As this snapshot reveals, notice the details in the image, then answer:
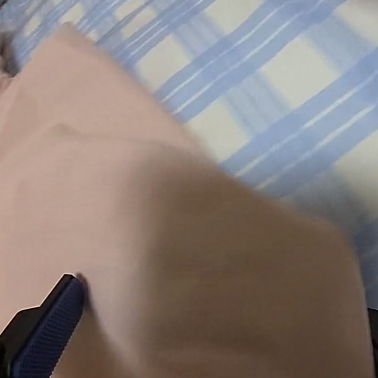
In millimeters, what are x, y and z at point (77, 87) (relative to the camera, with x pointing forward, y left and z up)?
(183, 68, 62)

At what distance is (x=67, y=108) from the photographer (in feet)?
0.59

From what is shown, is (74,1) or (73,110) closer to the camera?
(73,110)

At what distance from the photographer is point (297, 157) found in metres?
0.13

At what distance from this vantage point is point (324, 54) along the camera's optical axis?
5.08 inches

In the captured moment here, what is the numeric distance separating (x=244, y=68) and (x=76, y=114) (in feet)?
0.32

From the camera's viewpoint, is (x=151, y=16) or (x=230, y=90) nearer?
(x=230, y=90)

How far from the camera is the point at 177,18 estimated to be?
18.2 centimetres

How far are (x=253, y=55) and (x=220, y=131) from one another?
1.68 inches

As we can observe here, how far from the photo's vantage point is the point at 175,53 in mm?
175

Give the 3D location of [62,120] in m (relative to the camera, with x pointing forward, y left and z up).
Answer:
(0.178, 0.074, 0.040)

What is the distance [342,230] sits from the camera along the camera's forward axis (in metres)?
0.11

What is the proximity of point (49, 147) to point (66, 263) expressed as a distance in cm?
6.8

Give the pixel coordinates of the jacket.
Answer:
(137, 249)

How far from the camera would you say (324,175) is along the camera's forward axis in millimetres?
121

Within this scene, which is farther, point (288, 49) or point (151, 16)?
point (151, 16)

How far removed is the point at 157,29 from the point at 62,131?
3.46 inches

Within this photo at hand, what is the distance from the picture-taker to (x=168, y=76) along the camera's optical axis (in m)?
0.17
